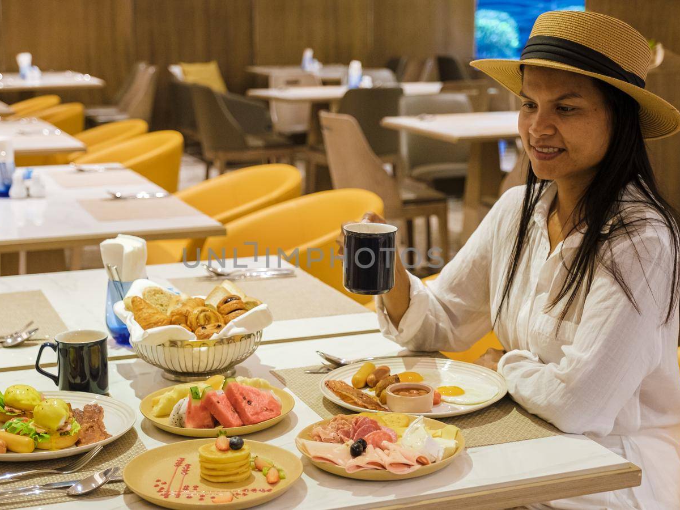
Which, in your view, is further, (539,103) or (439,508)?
(539,103)

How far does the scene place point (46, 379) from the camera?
5.61ft

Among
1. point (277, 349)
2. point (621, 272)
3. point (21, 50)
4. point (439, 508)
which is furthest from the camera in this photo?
point (21, 50)

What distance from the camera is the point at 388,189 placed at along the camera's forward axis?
16.6ft

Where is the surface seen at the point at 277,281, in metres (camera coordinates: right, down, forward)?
(-0.16, 0.07, 2.44)

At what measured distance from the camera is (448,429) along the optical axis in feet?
4.60

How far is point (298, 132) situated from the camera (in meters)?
8.77

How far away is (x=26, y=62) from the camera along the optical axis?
941 cm

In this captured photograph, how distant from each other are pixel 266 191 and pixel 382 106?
3.01 m

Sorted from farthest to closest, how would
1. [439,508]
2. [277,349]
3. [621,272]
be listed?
1. [277,349]
2. [621,272]
3. [439,508]

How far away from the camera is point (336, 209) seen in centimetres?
337

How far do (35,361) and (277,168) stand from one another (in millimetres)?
2430

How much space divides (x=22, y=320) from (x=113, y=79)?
9.67m

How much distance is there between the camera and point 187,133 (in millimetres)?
9810

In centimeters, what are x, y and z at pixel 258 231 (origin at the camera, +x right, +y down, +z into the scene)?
(-28, -8, 331)

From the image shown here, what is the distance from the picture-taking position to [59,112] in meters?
7.31

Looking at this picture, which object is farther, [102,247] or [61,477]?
[102,247]

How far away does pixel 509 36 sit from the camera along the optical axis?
13160 mm

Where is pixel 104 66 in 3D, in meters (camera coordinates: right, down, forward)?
(-2.73, -2.18, 11.21)

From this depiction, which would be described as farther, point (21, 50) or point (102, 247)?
point (21, 50)

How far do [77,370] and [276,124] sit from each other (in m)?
8.17

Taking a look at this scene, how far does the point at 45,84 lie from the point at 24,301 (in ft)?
23.2

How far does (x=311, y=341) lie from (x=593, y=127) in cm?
69
